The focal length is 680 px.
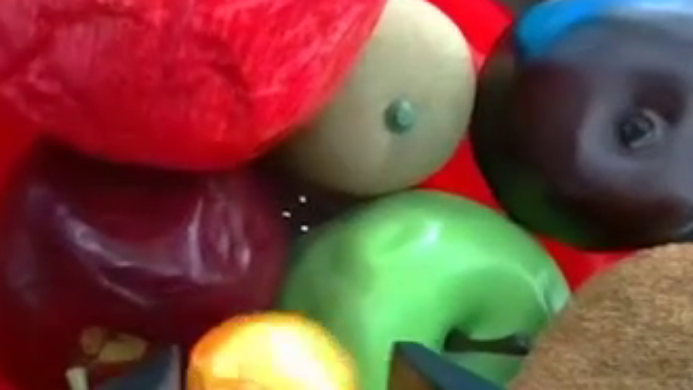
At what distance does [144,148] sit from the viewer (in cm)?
11.0

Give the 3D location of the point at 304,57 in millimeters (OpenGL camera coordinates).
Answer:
(-7, 20, -106)

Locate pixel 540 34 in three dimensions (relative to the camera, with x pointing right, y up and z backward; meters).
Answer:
(0.040, 0.033, -0.157)

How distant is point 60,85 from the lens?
100 mm

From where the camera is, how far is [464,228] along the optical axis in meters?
0.158

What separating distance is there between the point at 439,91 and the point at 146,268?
74 mm

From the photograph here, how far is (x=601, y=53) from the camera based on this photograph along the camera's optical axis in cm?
14.8

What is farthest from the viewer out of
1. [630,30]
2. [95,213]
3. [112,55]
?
[630,30]

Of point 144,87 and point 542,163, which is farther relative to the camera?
point 542,163

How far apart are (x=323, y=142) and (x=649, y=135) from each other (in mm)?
65

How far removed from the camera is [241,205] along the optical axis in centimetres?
13.7

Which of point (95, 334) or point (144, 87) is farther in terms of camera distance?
point (95, 334)

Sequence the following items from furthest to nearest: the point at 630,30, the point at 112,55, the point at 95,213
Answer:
1. the point at 630,30
2. the point at 95,213
3. the point at 112,55

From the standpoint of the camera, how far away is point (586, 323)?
0.129 meters

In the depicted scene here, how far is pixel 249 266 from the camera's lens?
5.37 inches

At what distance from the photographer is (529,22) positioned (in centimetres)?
16.1

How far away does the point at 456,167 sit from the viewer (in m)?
0.170

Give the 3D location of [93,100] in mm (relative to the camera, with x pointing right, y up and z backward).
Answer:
(-38, 14, -101)

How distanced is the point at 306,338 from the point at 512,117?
2.77 inches

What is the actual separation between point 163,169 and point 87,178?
0.046 ft

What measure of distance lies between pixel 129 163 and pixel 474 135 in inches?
3.18

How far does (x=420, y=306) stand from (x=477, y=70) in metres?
0.059
